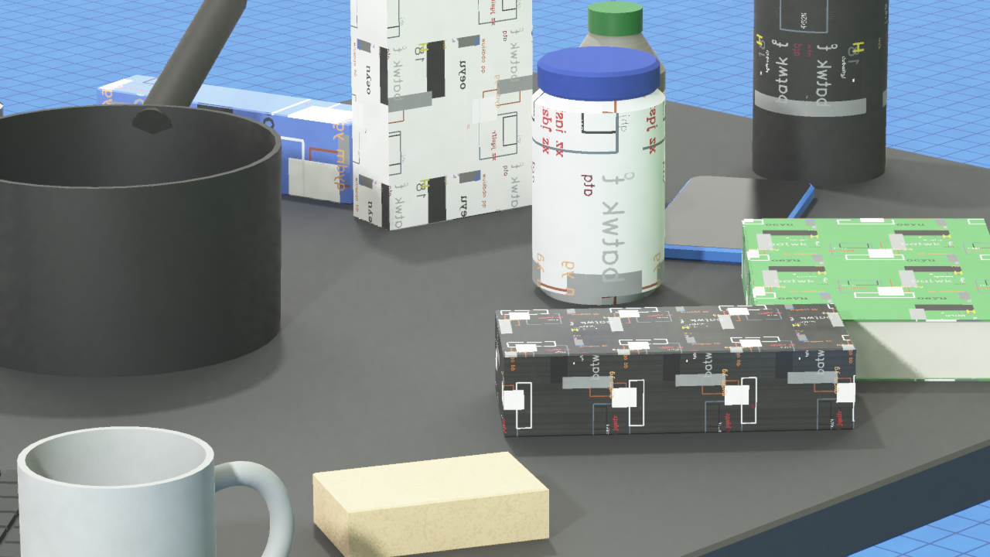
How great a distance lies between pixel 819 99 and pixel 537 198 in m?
0.272

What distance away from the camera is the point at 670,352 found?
195.7 centimetres

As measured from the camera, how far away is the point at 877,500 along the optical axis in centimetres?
190.0

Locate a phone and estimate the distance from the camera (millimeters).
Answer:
[722, 213], 2310 millimeters

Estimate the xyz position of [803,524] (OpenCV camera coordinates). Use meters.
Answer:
(0.135, 0.108, 1.863)

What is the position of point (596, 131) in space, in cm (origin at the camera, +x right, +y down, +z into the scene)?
(5.1, -7.4, 213.9)

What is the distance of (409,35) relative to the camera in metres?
2.286

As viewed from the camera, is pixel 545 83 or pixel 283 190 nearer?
pixel 545 83

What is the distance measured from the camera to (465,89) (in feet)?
7.593

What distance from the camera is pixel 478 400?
2.019 meters

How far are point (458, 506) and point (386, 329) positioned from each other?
1.083 ft

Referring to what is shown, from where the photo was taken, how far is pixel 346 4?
6307 mm

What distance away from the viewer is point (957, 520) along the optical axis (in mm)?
4080

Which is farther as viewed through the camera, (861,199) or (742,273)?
(861,199)

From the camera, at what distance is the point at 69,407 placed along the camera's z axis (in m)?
2.012

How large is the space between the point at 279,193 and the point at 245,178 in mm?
47

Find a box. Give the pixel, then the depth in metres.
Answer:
(431,506), 1.807 metres

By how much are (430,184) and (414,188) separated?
0.011 m

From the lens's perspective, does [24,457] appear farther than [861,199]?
No
